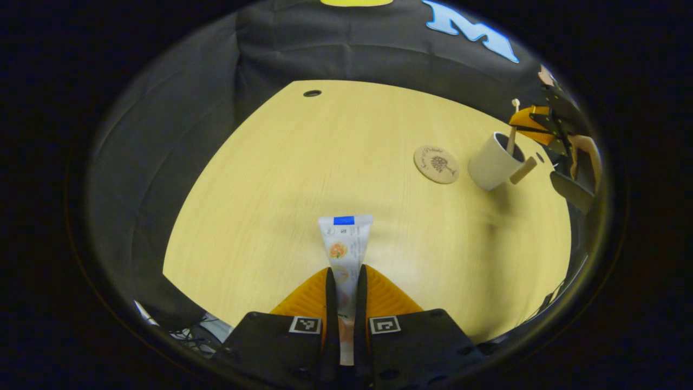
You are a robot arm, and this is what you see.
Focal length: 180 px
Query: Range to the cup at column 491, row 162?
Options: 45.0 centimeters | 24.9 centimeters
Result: 24.9 centimeters
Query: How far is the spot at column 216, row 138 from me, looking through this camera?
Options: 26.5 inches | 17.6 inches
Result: 26.5 inches
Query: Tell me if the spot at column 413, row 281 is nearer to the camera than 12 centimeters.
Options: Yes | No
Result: No
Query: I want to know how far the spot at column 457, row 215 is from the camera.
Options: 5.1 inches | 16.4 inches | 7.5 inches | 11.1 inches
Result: 11.1 inches
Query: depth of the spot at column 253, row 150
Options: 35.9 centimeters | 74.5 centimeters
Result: 35.9 centimeters
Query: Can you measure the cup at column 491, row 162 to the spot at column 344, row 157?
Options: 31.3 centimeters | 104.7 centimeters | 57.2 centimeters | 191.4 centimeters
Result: 31.3 centimeters
